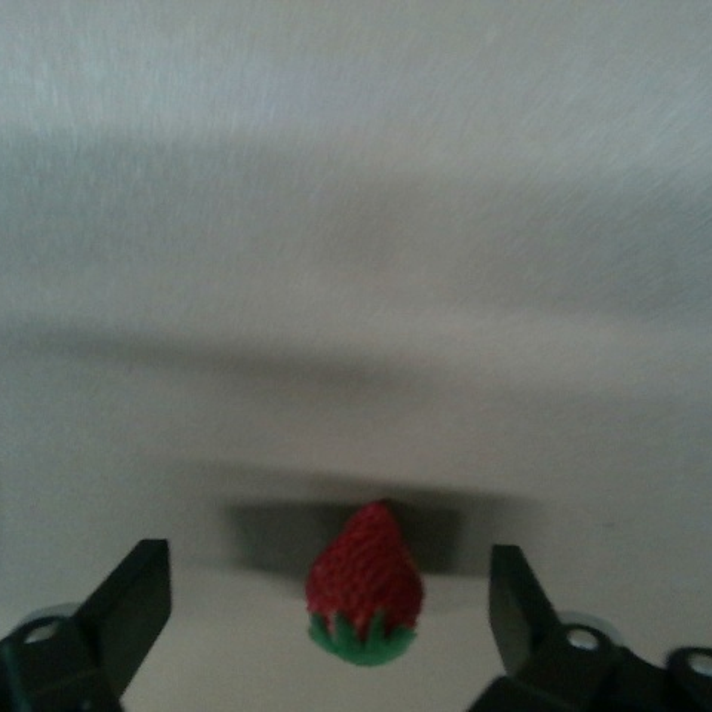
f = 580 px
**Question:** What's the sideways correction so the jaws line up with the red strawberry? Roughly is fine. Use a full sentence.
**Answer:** Compared with the fingertips, the red strawberry sits off to the side by 1cm right.

